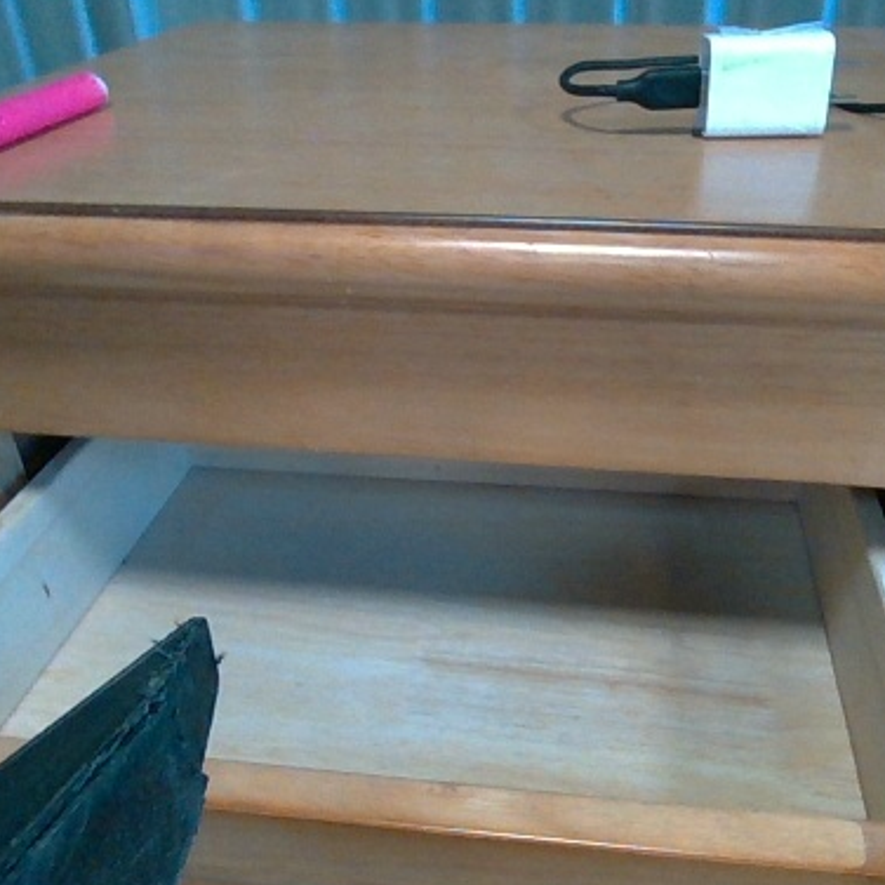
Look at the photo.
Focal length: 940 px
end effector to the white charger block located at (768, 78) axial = 30 cm
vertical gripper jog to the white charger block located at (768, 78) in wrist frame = up 1 cm
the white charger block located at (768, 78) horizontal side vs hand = right
